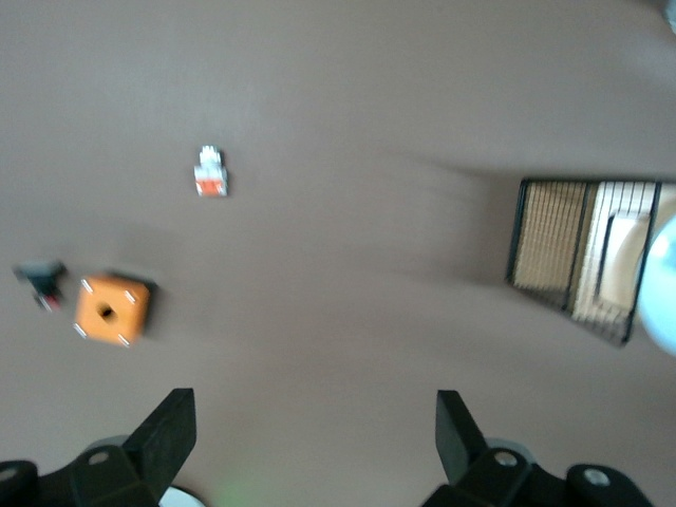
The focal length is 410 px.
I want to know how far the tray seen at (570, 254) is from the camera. About 47.9 centimeters.
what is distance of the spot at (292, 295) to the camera I'd estimate 61.7 centimeters.
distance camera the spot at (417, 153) 58.4 centimeters or so.
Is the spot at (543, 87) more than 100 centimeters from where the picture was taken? no
